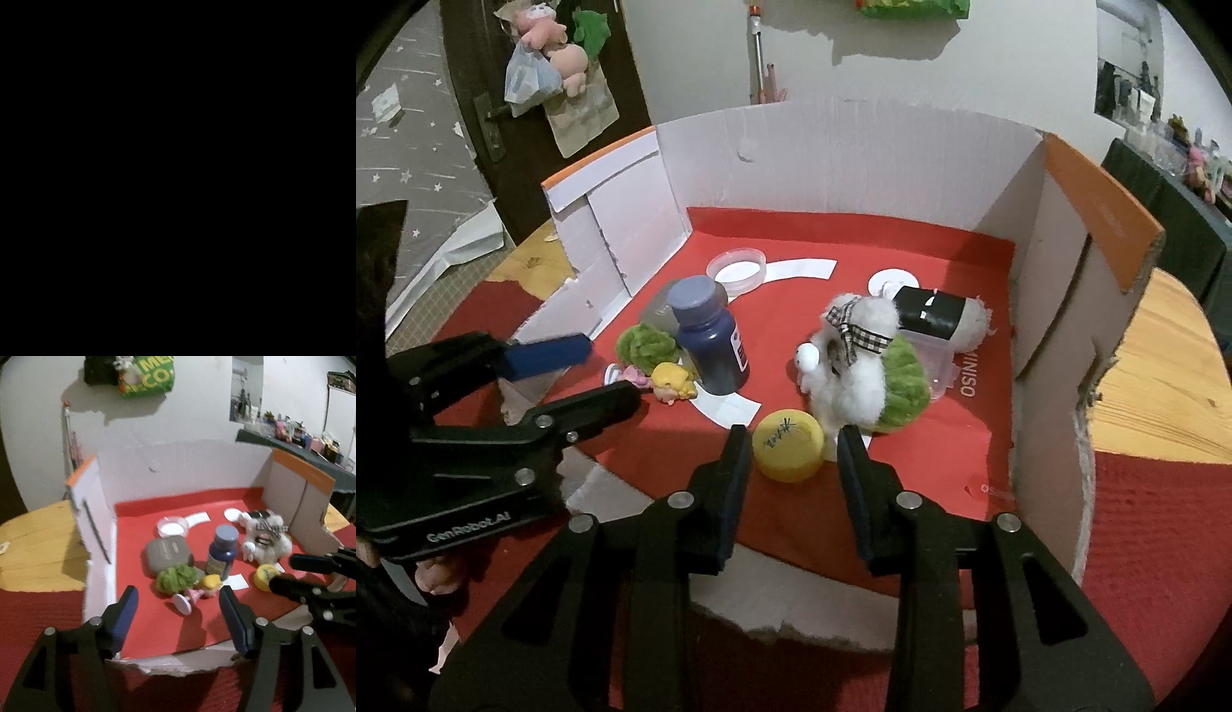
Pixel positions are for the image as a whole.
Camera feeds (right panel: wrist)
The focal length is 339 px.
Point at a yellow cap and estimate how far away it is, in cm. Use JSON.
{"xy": [789, 446], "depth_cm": 13.1}
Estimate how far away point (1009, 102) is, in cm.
67.6
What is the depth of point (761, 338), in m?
0.19
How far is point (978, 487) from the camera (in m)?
0.11
